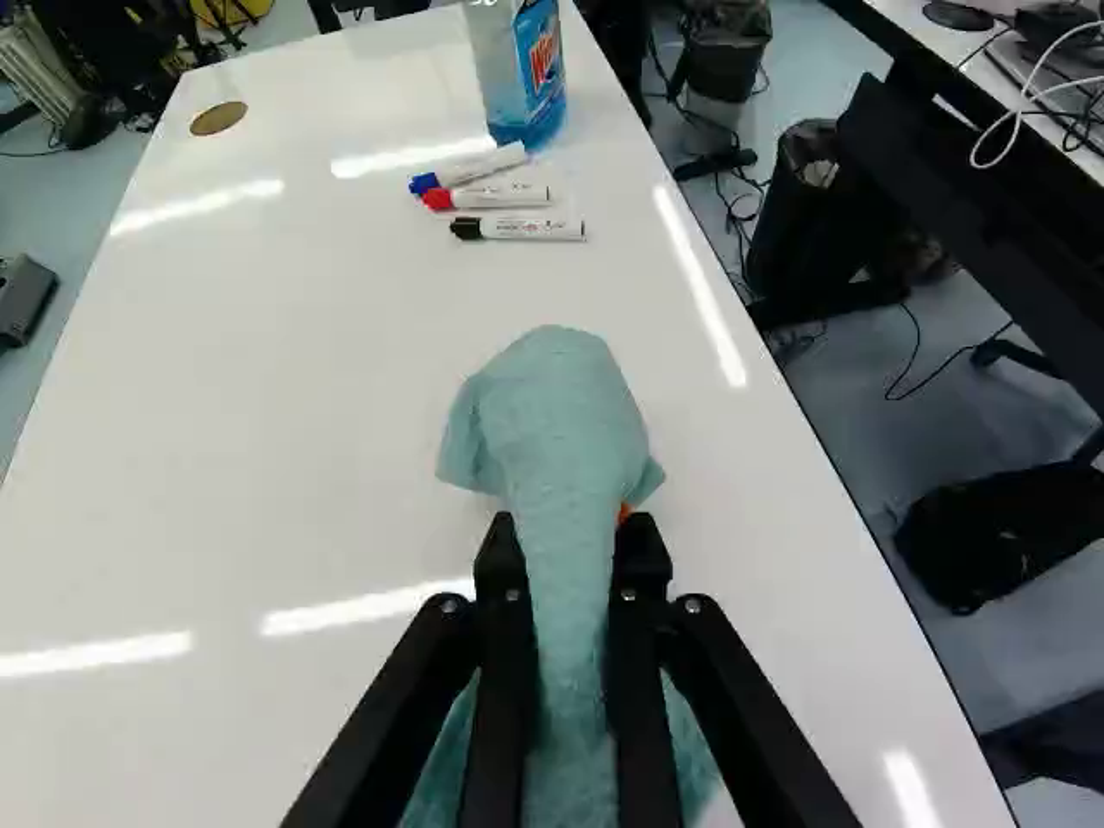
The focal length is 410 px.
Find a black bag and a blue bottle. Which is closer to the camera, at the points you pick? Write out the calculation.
Black bag: at (975, 539), depth ≈ 76.8 cm
Blue bottle: at (514, 33), depth ≈ 34.5 cm
Compare the depths: 34.5 < 76.8
Closer to the camera: blue bottle
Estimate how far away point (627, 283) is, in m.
0.339
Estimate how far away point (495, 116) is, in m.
0.403
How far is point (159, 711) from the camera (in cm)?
21.6
